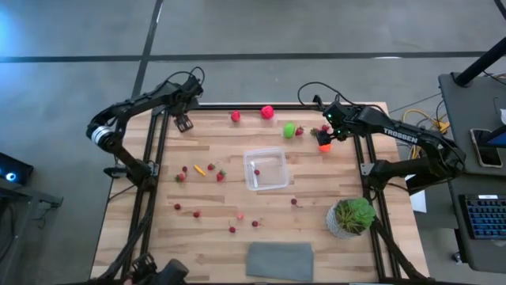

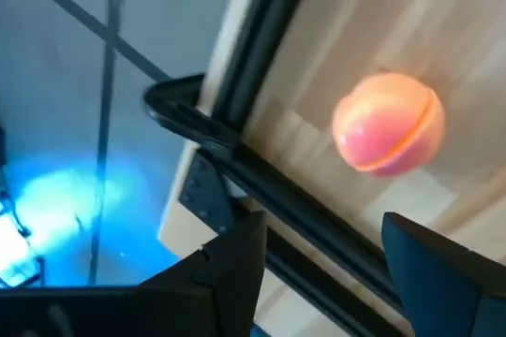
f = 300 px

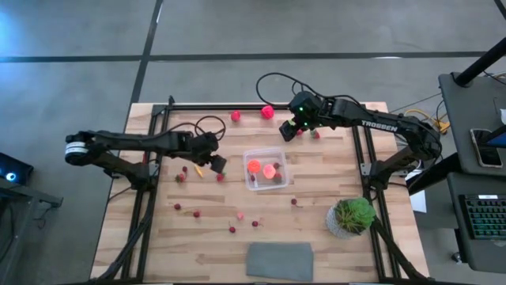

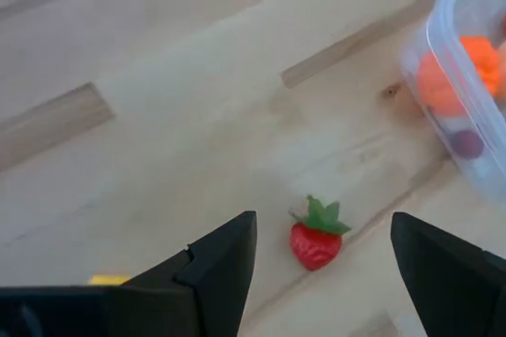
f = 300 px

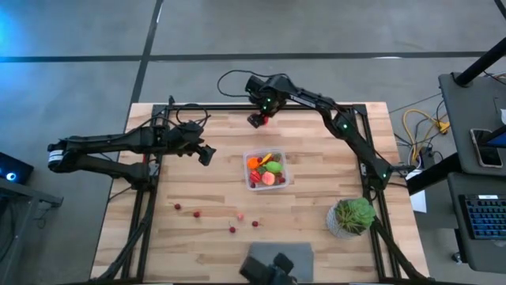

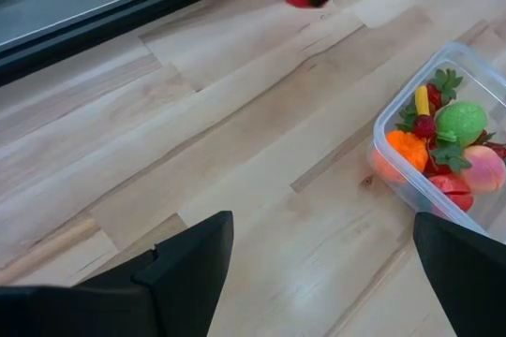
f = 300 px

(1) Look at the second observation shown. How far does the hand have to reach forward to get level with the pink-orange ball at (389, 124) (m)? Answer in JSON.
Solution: {"result_m": 0.061}
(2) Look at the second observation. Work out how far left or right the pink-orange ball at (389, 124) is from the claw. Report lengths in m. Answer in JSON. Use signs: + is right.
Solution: {"right_m": 0.038}
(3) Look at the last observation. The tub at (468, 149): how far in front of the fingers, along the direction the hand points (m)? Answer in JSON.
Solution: {"result_m": 0.204}
